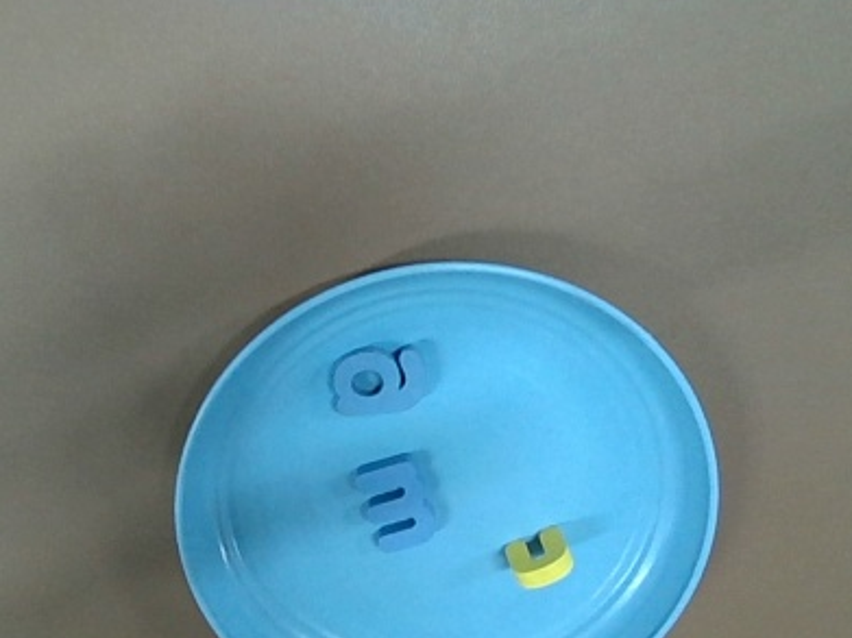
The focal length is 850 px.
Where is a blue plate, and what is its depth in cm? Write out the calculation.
Position in the image: (430, 414)
Edges: (177, 499), (717, 499)
Span in pixels = 717 - 177 = 540 px
Real span ≈ 19.6 cm
Depth = focal length * real span / span in pixels = 850 * 19.6 / 540 = 30.9 cm
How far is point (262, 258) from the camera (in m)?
0.296
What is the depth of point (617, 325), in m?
0.284
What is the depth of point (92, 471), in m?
0.326
